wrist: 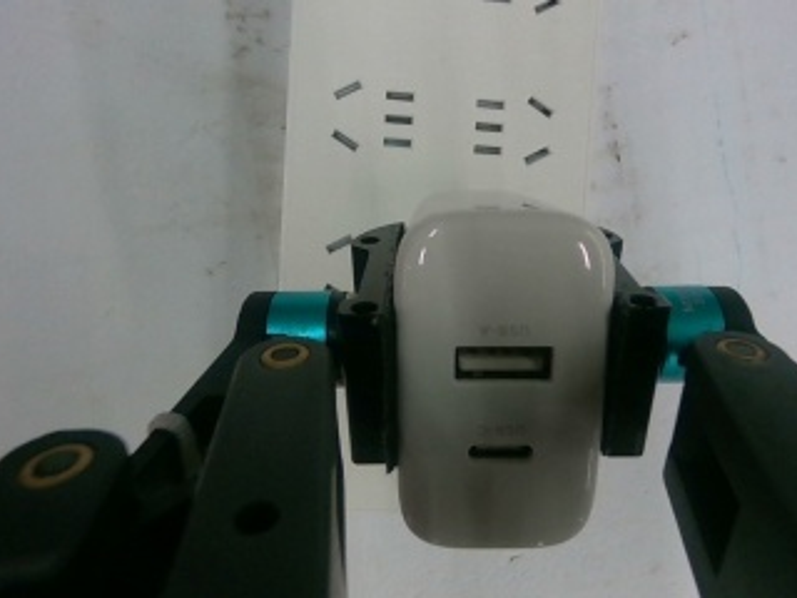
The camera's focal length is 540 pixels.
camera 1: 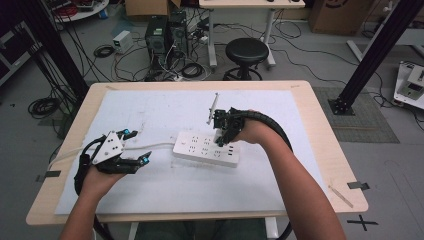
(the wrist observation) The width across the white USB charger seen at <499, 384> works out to 3.2 centimeters.
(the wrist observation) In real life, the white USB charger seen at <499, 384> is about 5.6 centimeters long.
